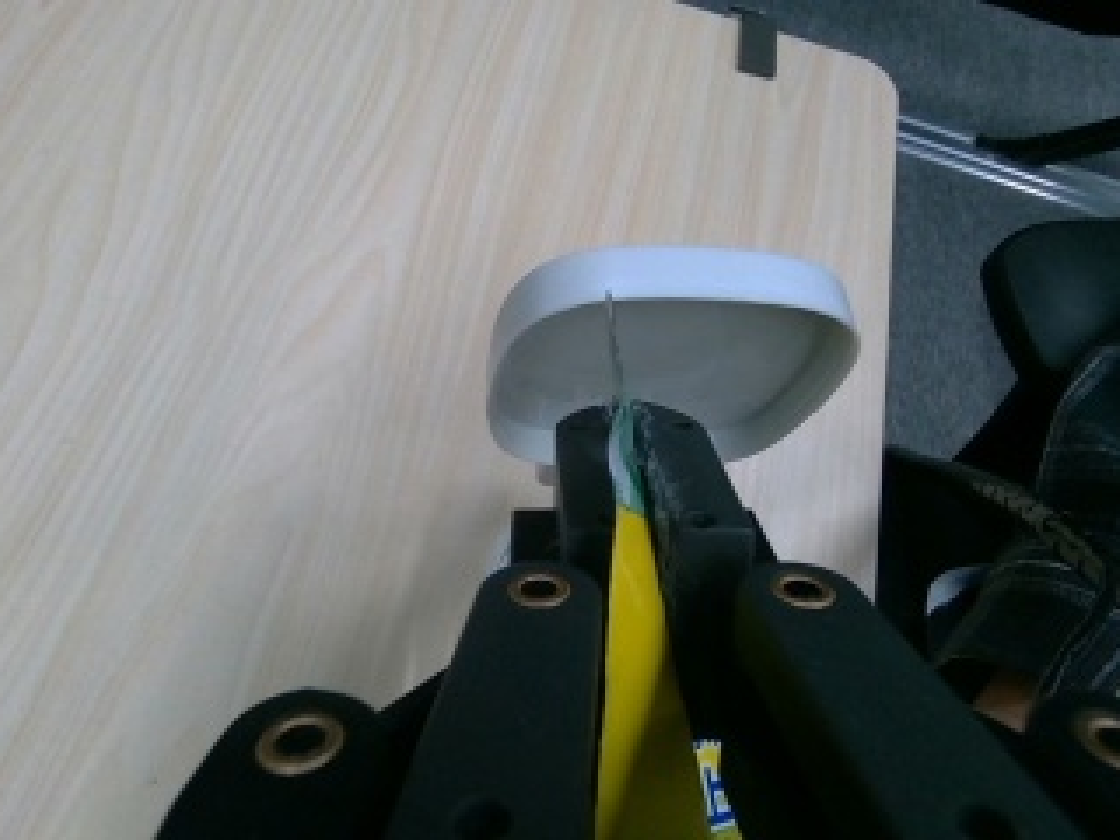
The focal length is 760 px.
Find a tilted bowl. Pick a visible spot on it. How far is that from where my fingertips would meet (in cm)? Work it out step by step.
Where the fingertips would meet: pixel (621, 470), depth ≈ 11.4 cm
Tilted bowl: pixel (670, 344), depth ≈ 16.1 cm
Forward = object depth − fingertip depth = 16.1 − 11.4 = 4.7 cm
Right of the fingertips ≈ 1.4 cm
Down from the fingertips ≈ -2.4 cm
Distance = √(forward² + right² + down²) = √(4.7² + 1.4² + (-2.4)²) = 5.5 cm
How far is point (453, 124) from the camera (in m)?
0.367
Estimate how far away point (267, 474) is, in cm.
28.9
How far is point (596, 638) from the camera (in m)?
0.066
